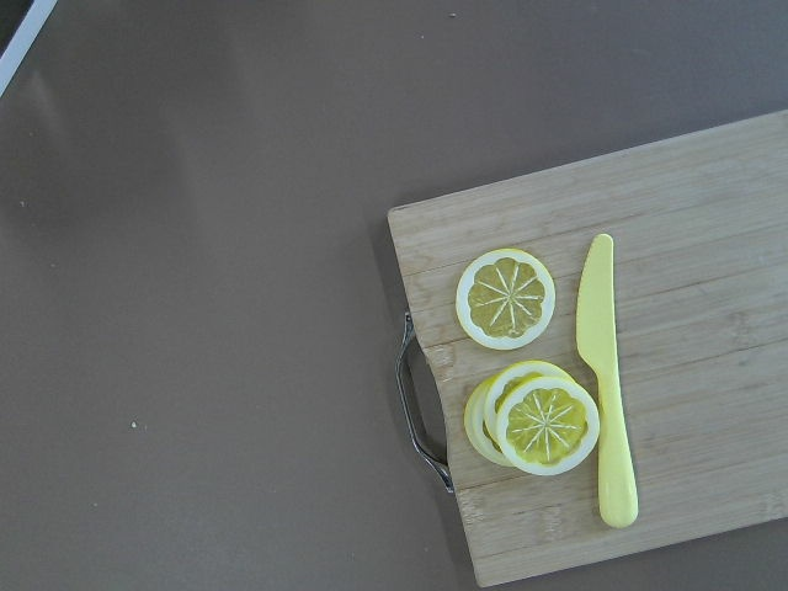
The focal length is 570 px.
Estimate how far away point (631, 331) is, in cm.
33.5
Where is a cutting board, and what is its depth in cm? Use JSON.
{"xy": [693, 206], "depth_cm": 32.9}
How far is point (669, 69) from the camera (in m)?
0.34
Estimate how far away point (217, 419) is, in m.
0.36
